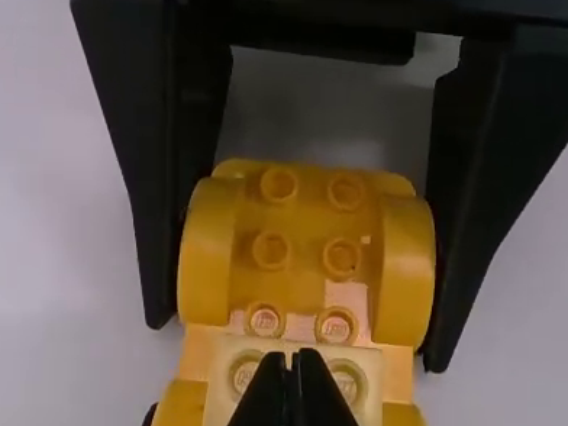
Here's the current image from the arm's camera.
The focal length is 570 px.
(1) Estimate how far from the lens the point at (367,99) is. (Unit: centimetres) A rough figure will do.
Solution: approx. 17 cm
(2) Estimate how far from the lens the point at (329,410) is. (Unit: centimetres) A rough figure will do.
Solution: approx. 7 cm
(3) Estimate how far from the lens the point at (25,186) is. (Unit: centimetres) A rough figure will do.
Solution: approx. 16 cm
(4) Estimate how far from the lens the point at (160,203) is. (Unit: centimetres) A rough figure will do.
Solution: approx. 13 cm
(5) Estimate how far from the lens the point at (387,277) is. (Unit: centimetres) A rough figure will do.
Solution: approx. 12 cm
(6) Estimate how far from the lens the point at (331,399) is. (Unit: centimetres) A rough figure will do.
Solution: approx. 8 cm
